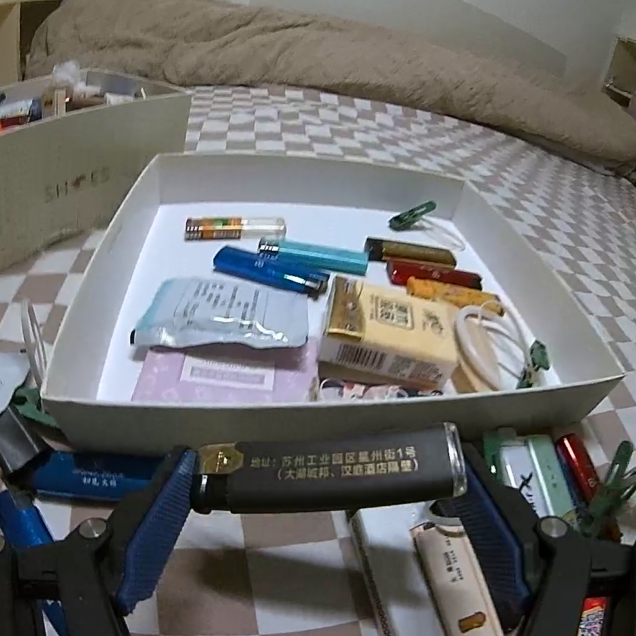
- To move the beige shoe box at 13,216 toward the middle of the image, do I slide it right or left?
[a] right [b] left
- a
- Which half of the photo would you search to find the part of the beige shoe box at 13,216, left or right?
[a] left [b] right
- a
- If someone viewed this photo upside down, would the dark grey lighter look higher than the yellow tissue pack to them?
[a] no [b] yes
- b
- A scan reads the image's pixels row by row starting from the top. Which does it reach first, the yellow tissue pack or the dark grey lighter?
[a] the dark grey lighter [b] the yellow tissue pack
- b
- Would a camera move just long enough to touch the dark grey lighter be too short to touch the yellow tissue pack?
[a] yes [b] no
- a
